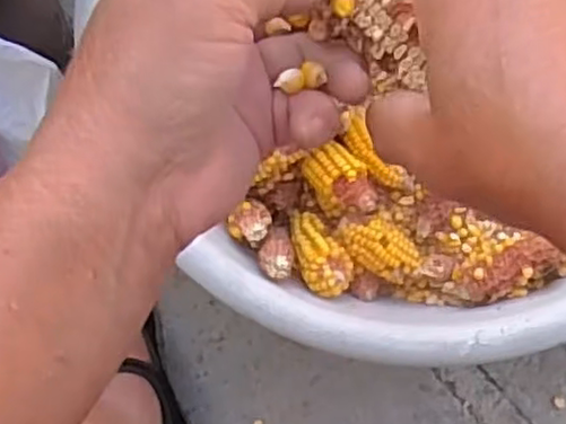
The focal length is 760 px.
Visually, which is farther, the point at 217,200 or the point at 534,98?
the point at 217,200

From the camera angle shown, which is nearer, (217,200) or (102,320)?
(102,320)

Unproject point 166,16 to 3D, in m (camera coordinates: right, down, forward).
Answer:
(-0.032, -0.054, 0.214)

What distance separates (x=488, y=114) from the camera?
0.208 metres

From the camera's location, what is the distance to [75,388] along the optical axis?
0.719 feet

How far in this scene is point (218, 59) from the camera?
0.720 ft

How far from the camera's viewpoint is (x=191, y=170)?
233mm

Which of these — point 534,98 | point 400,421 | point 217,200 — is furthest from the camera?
point 400,421

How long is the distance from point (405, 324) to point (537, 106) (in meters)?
0.331

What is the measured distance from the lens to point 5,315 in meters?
0.202

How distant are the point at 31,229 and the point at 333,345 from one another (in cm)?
32.6

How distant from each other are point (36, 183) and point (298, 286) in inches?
13.72

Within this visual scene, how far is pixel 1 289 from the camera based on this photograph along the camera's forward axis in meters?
0.203

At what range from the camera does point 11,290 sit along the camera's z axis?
204mm

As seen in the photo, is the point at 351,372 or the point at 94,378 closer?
the point at 94,378

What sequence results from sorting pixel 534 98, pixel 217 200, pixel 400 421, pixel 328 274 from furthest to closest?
pixel 400 421 → pixel 328 274 → pixel 217 200 → pixel 534 98

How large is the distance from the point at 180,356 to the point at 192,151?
49.6cm

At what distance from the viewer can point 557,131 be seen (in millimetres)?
195

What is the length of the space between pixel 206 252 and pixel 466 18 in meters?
0.342

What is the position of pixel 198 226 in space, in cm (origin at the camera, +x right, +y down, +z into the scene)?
(-2.7, 0.5, 24.4)

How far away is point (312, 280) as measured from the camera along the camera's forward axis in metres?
0.542

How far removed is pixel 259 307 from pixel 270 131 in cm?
25.8

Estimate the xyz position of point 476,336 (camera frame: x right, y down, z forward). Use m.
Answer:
(0.128, 0.083, 0.494)
